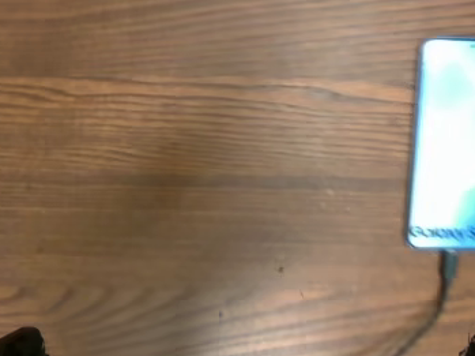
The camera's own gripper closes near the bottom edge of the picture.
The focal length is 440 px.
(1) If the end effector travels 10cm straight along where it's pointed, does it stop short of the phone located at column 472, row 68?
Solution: Yep
